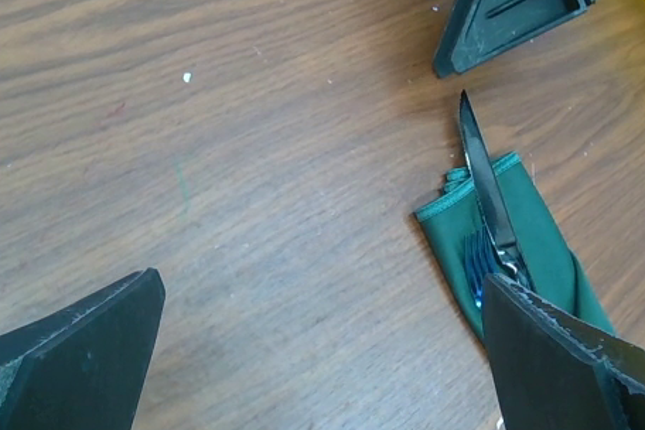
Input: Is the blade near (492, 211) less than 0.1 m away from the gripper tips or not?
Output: No.
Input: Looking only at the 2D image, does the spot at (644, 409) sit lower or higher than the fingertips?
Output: Lower.
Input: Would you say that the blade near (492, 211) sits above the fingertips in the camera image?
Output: Yes.
